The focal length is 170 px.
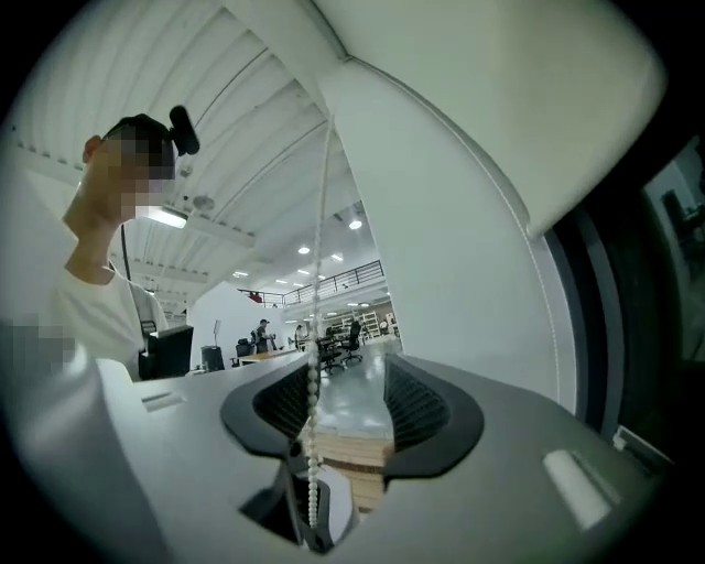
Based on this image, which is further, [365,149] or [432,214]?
[365,149]

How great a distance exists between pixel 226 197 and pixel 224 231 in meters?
0.552

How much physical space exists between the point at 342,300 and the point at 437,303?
5.273 m

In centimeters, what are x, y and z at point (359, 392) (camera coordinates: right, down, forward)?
(12.4, 188.7, 234.9)

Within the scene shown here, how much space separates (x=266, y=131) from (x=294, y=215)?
1.020 m

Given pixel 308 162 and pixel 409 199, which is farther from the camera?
pixel 308 162

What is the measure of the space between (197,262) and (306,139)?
2.917 meters

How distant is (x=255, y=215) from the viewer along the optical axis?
6.076 feet

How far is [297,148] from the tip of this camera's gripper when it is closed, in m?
1.677

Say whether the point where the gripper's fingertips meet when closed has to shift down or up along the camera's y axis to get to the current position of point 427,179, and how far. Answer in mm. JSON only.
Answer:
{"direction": "up", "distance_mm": 209}

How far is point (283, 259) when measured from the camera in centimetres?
453.1

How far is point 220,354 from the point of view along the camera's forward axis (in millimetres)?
3651

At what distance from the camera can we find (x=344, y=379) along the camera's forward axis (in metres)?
3.009

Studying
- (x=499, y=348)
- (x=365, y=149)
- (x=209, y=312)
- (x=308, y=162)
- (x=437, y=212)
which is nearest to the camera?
(x=499, y=348)

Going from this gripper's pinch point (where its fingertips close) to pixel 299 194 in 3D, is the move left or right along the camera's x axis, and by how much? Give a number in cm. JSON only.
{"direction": "left", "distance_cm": 59.5}

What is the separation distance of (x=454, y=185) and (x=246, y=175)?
1.810 m

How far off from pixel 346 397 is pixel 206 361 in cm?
357.9

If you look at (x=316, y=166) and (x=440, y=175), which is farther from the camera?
(x=316, y=166)

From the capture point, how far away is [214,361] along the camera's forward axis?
330.1cm

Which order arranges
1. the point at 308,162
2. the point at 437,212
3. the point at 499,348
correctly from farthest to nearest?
the point at 308,162 → the point at 437,212 → the point at 499,348

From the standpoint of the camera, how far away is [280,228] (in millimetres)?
2009

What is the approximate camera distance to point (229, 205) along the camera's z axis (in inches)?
61.60

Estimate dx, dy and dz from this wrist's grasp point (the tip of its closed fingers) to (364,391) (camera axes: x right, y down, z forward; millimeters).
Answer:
(202, 1816, 2246)

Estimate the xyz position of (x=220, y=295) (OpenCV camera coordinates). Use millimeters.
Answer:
(-3892, 597, 4167)

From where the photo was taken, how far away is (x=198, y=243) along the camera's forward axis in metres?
1.969

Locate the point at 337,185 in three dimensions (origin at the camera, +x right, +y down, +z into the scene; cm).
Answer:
(-15.5, -97.5, 166.3)

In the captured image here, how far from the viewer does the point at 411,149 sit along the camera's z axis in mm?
250
